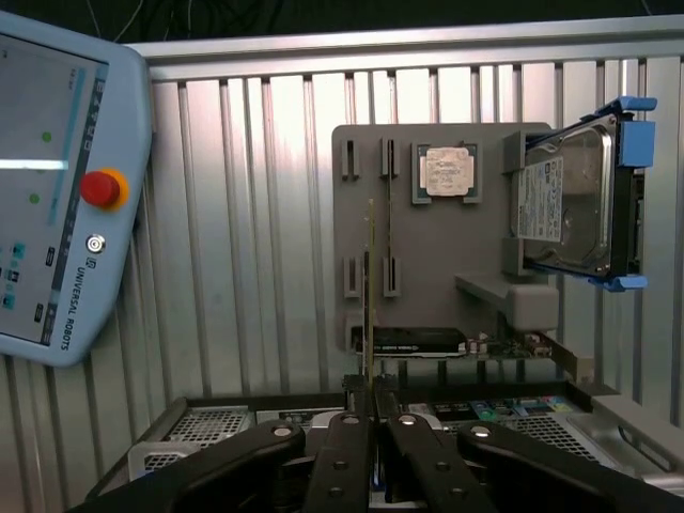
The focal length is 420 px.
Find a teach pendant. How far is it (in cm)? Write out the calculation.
Location: (53, 181)
Opposite edges: (76, 32), (76, 362)
Apparent size = 362 - 32 = 330 px
Actual size ≈ 29.3 cm
Depth = focal length * actual size / apparent size = 420 * 29.3 / 330 = 37.3 cm
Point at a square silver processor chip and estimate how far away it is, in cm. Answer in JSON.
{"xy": [447, 171], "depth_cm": 38.4}
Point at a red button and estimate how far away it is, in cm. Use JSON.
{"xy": [102, 189], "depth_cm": 34.9}
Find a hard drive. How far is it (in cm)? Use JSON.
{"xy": [577, 197], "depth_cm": 28.5}
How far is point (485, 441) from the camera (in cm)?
9.6
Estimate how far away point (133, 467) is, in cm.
28.5
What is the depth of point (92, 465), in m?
0.43
